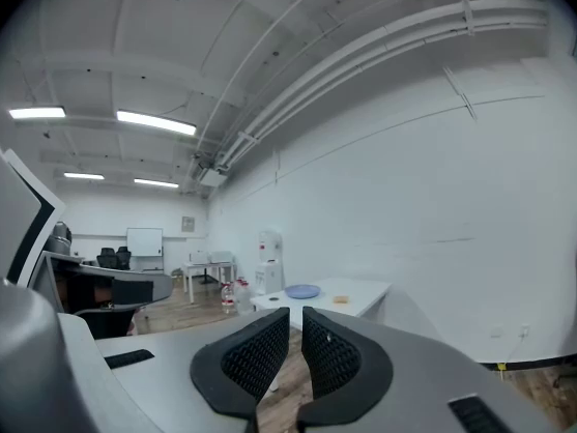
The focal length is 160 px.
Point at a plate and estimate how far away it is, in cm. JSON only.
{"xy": [303, 291], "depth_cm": 101.7}
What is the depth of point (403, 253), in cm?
110.1
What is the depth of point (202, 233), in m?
5.305
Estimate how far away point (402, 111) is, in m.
1.048
